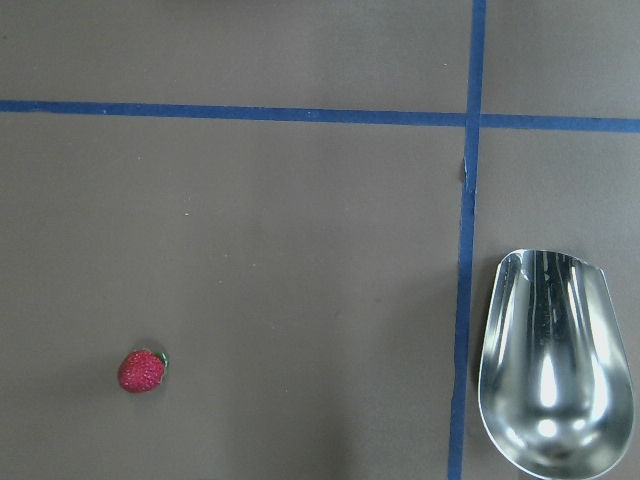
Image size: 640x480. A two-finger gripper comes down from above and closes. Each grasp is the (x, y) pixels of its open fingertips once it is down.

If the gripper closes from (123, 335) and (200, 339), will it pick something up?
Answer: No

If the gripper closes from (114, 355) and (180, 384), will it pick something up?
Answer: Yes

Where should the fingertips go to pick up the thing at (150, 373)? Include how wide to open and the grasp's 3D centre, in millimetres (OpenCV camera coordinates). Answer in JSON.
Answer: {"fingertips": [[132, 337], [163, 398]], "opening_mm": 52, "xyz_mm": [-132, 98, 351]}

